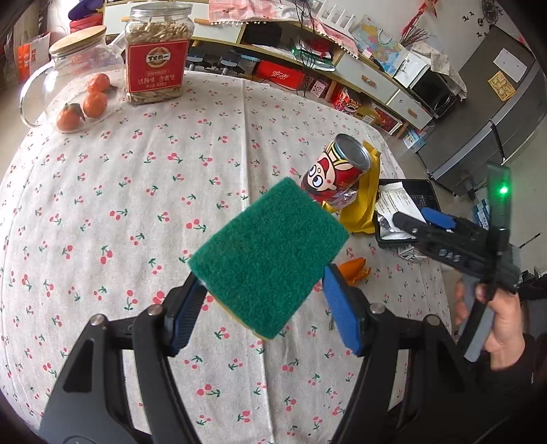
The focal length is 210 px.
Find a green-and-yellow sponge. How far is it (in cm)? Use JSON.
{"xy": [268, 257], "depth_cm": 10.4}
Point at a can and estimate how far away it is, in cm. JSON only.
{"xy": [338, 167], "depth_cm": 20.4}
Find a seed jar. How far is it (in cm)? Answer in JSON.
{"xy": [156, 55], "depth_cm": 18.1}
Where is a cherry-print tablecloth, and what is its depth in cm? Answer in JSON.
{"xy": [136, 204], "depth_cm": 17.7}
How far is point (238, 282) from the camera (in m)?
0.09
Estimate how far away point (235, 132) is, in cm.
26.5
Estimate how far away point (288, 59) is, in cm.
88.0
